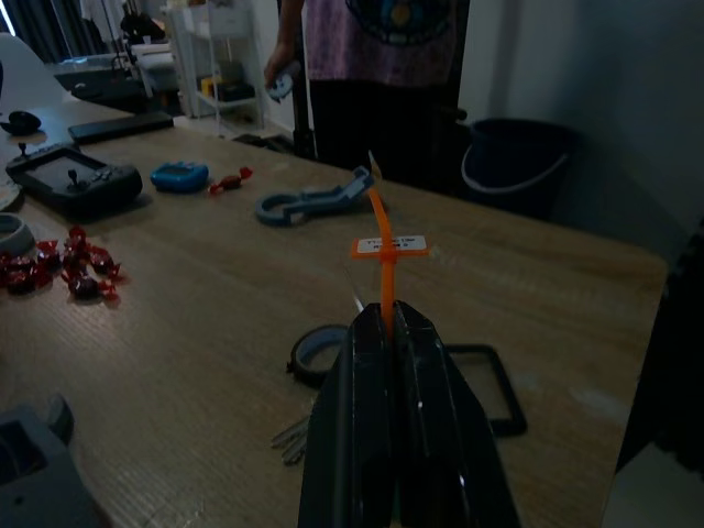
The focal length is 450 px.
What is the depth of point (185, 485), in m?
0.24
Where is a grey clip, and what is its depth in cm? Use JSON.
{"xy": [312, 202], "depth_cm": 51.3}
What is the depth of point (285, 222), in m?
0.50
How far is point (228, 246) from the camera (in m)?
0.47
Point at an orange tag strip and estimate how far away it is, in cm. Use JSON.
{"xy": [387, 274], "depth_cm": 12.5}
